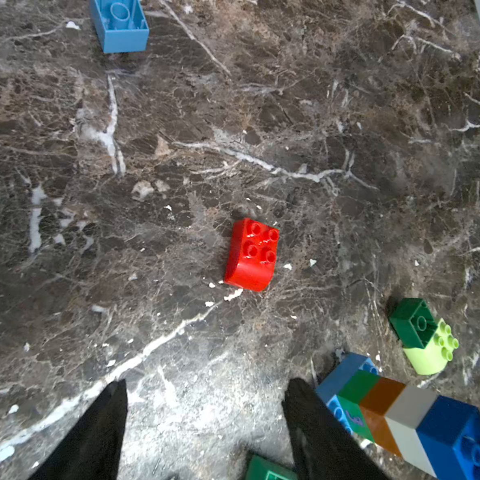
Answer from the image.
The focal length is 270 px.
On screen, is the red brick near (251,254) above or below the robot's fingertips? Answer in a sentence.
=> In the 2D image, the red brick near (251,254) is above the robot's fingertips.
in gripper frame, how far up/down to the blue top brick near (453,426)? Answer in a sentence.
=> The gripper's vertical error to the blue top brick near (453,426), expressed in its own frame, is 7.2 centimetres down.
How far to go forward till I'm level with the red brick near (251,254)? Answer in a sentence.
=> Along the gripper's pointing direction, the red brick near (251,254) lies ahead of the fingertips by 11.3 centimetres.
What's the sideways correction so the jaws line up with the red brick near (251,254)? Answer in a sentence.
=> The left-right offset of the red brick near (251,254) with respect to the end effector is 3.7 centimetres to the right.
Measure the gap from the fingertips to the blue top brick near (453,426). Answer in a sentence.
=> Measured at the fingertips, my distance to the blue top brick near (453,426) is 16.2 centimetres.
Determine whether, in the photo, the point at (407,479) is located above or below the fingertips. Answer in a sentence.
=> In the photo, the point at (407,479) is below the fingertips.
